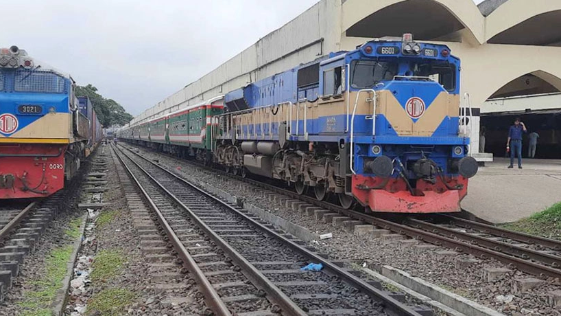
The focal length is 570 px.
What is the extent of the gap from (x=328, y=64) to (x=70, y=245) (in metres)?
5.78

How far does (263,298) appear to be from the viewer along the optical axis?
5.87 m

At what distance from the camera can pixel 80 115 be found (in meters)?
15.8

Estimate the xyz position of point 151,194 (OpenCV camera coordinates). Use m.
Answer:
(-3.41, 0.97, 15.56)

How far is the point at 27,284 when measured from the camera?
6.75 meters

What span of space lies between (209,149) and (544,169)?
13.4 meters

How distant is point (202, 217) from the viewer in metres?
11.3

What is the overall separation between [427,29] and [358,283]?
1929 centimetres

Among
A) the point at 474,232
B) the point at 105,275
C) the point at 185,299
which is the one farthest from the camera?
the point at 474,232

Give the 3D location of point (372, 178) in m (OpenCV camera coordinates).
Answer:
(1.67, 0.37, 10.23)

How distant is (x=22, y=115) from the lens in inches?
447

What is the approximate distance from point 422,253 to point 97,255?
15.5 feet

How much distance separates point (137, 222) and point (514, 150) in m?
14.3

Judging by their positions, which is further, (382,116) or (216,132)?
(216,132)

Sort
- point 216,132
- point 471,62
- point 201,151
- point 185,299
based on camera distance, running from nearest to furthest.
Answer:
1. point 185,299
2. point 471,62
3. point 216,132
4. point 201,151

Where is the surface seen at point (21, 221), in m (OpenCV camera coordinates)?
(-4.49, 1.10, 10.36)

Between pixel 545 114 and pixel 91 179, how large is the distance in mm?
20668

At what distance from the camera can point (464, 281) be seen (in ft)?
21.9

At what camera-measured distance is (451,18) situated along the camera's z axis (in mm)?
19609

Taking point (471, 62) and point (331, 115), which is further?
point (471, 62)

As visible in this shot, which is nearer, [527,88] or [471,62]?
[471,62]

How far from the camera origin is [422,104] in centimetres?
1025

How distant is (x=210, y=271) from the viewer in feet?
23.0
